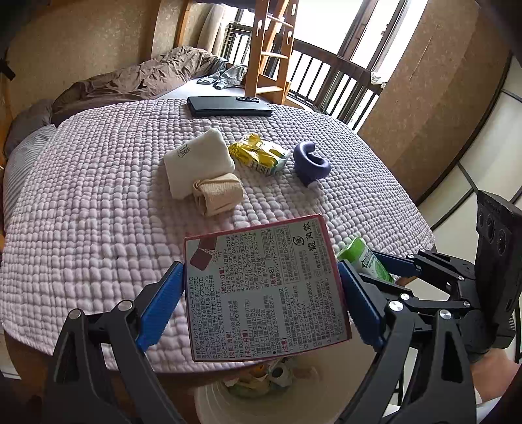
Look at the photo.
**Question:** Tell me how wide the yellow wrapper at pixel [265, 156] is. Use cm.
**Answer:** around 7.0 cm

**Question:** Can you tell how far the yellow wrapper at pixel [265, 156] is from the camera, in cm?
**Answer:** around 24.7 cm

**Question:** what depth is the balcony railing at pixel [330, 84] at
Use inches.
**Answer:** around 64.0 in

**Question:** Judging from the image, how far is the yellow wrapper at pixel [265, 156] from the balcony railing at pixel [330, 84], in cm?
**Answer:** around 196.7 cm

